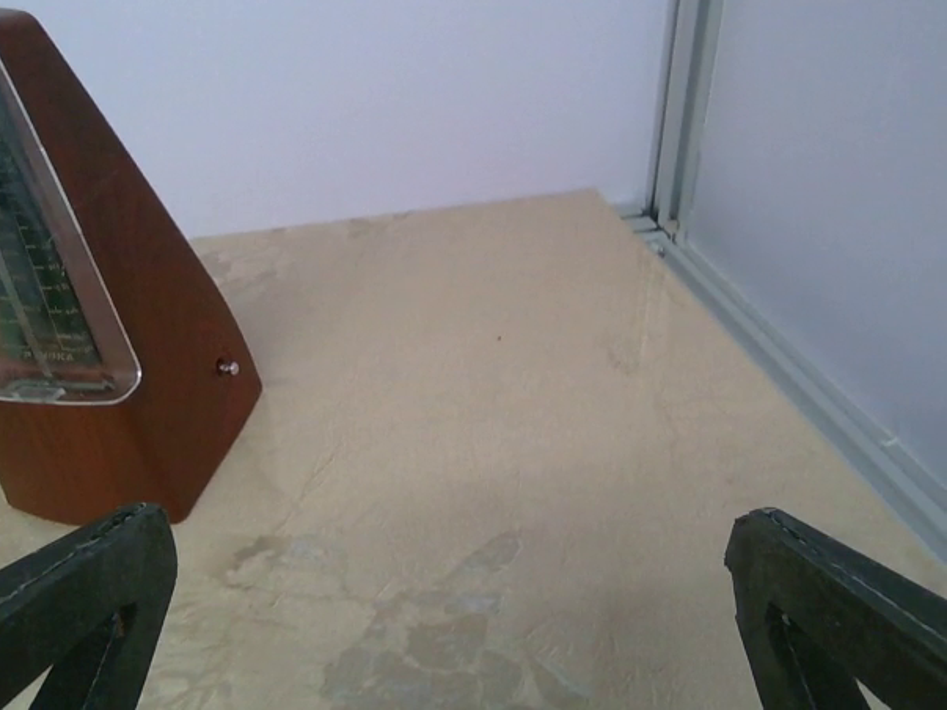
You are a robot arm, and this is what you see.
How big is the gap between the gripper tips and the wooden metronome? 0.202 m.
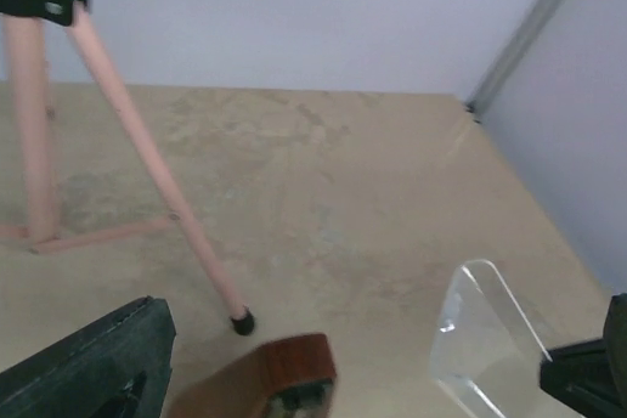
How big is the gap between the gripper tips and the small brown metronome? 0.161 m.
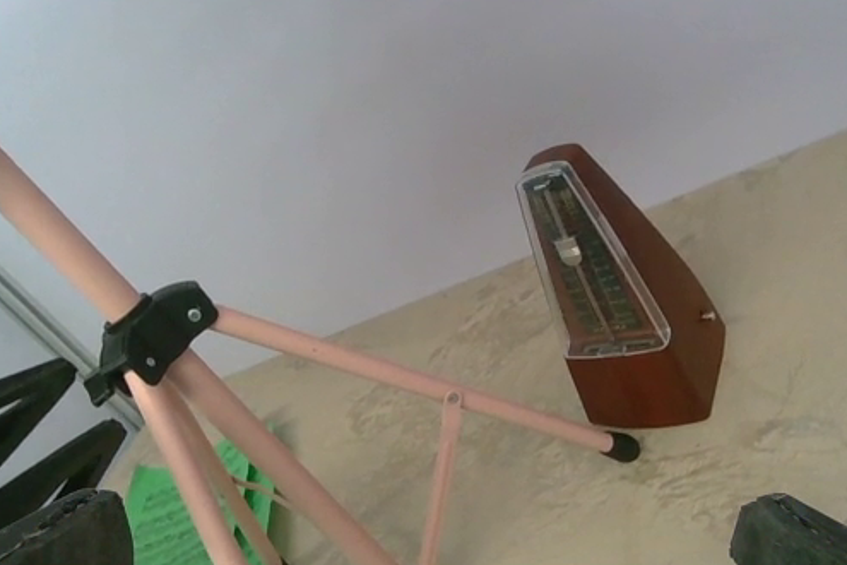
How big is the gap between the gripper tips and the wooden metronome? 0.378 m.
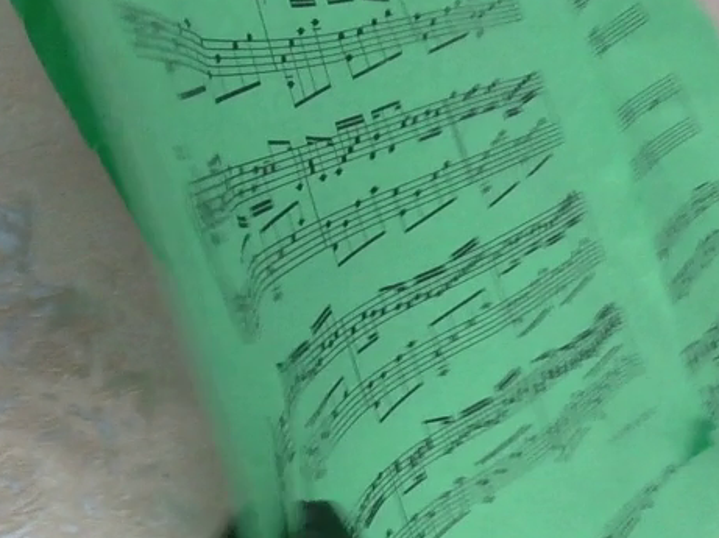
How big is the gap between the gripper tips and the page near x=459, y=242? 0.114 m.
